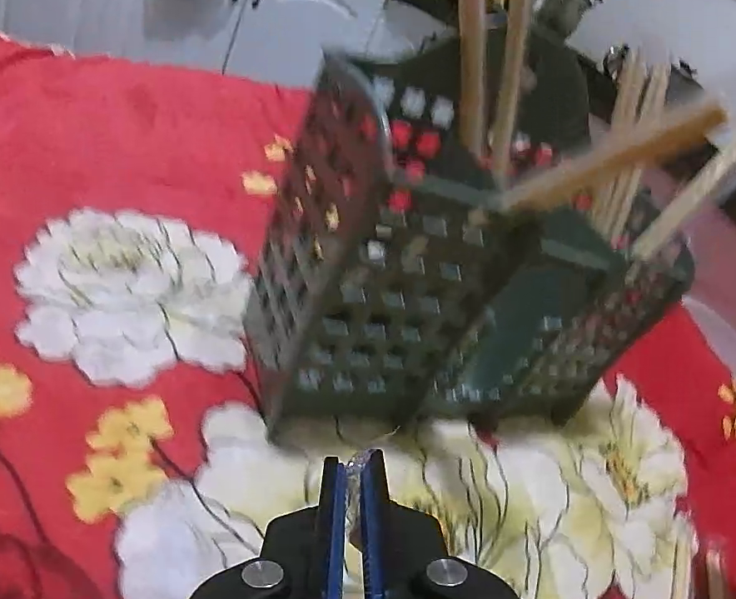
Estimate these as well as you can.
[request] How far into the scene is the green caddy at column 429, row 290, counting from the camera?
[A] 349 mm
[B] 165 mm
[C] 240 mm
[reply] [B] 165 mm
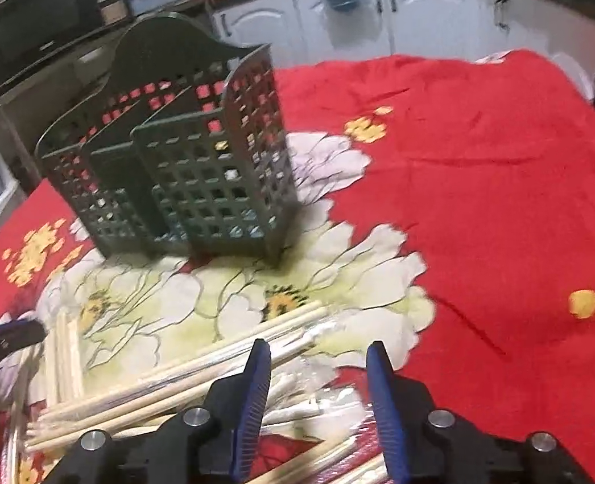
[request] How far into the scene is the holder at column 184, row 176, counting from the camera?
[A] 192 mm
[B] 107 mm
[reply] [A] 192 mm
